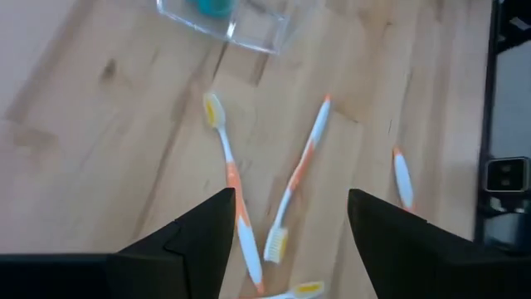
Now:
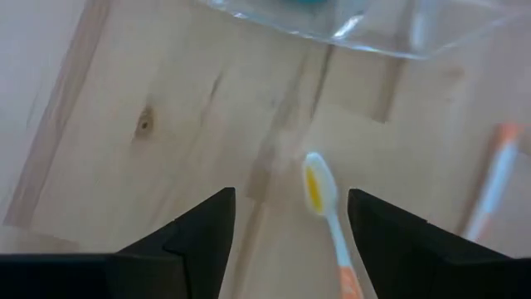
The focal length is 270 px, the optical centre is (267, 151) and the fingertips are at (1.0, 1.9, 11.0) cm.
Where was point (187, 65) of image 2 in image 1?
[137, 43]
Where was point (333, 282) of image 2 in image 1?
[222, 170]
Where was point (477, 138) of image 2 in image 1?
[311, 98]
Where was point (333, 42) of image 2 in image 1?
[227, 40]
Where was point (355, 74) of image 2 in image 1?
[240, 58]
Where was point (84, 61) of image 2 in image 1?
[71, 33]
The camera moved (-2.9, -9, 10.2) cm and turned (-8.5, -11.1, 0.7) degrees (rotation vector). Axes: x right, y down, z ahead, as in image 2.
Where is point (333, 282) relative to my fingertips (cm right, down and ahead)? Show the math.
Same point in image 1: (222, 170)
Lens distortion: small
Without the rotation = (222, 170) rotated by (8.5, 11.1, -0.7) degrees = (275, 130)
Parallax in y = 130 − 282 = -152 px
Pixels from centre = 130 − 151 = -21 px
Depth = (focal length × move down − pixels from centre × move ahead) ÷ parallax = (270 × (-9) − (-21) × 10.2) ÷ (-152) = (-2430 − (-214.2)) ÷ (-152) = -2215.8 ÷ (-152) = 14.6 cm
Right of the camera = (x − centre x) × depth ÷ focal length = (333 − 267) × 14.6 ÷ 270 = 3.6 cm
Down from the camera = (y − centre y) × depth ÷ focal length = (282 − 151) × 14.6 ÷ 270 = 7.1 cm
From the fingertips = (right, down, depth) − fingertips = (3.6, 7.1, 14.6) − (1.0, 1.9, 11.0) = (2.6, 5.2, 3.6) cm
Between the fingers? no
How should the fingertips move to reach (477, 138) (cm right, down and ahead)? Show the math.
Same point in image 1: (311, 98)
Lens distortion: small
Without the rotation = (311, 98) rotated by (8.5, 11.1, -0.7) degrees = (370, 50)
Parallax in x = 370 − 477 = -107 px
Pixels from centre = 370 − 267 = 103 px
Depth = (focal length × move right − pixels from centre × move ahead) ÷ parallax = (270 × (-2.9) − 103 × 10.2) ÷ (-107) = (-783 − 1050.6) ÷ (-107) = -1833.6 ÷ (-107) = 17.1 cm
Right of the camera ≈ 13.5 cm
Down from the camera ≈ -0.9 cm
From the fingertips = (right, down, depth) − fingertips = (13.5, -0.9, 17.1) − (1.0, 1.9, 11.0) = (12.5, -2.8, 6.1) cm
Between the fingers? no
